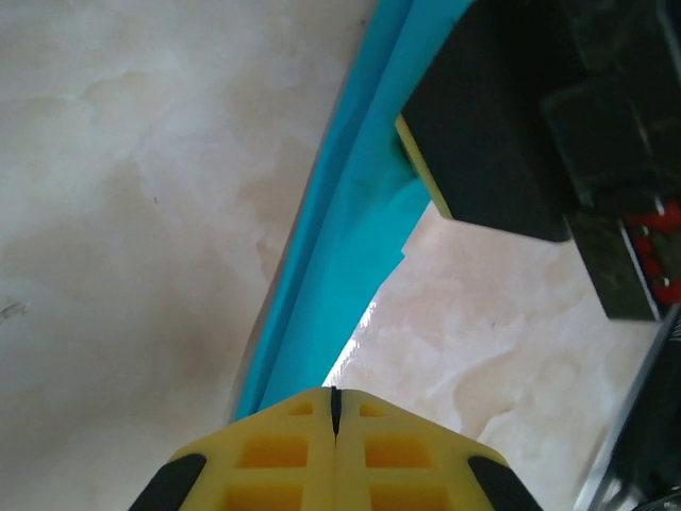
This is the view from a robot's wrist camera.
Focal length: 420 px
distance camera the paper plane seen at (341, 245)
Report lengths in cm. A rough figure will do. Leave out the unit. 14
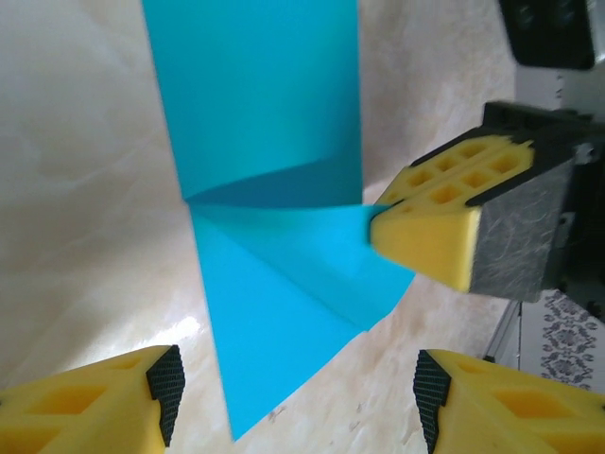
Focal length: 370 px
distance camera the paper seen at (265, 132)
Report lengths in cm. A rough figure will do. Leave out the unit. 14
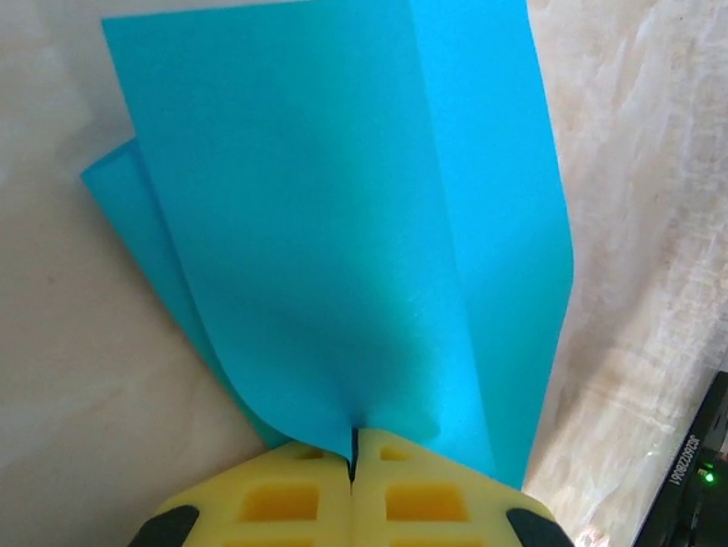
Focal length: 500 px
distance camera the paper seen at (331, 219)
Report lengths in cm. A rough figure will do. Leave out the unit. 7
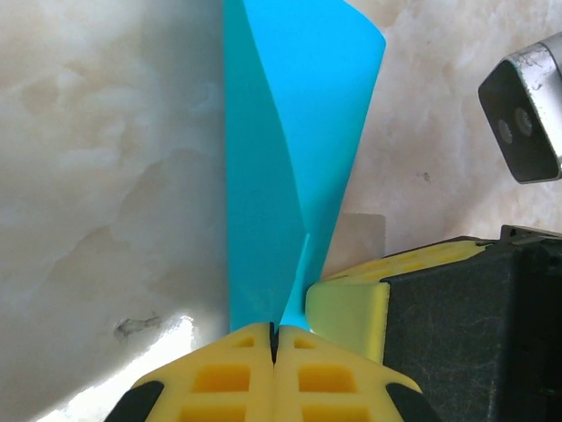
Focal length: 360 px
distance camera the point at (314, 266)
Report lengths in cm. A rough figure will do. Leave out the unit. 14
